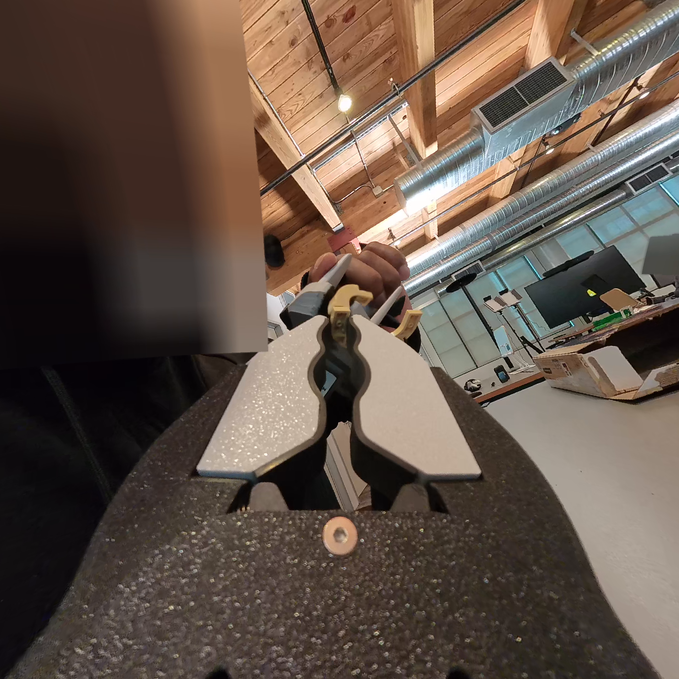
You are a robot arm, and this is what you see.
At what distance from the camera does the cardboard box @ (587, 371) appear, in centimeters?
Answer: Approximately 42.3cm.
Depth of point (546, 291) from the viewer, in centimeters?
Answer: Approximately 487.8cm.
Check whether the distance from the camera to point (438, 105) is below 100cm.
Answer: No.
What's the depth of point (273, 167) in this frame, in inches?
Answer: Approximately 111.6in.
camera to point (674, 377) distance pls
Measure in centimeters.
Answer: Approximately 32.6cm.
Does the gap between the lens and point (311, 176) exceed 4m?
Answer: No.
